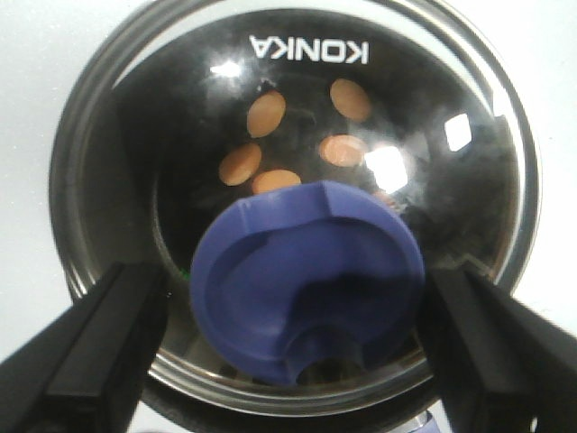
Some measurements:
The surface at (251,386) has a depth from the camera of 166 millimetres.
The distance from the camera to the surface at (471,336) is 78 millimetres.
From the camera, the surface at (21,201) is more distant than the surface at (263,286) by 158 millimetres.
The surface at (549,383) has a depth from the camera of 66 millimetres.
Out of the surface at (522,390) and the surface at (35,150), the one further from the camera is the surface at (35,150).
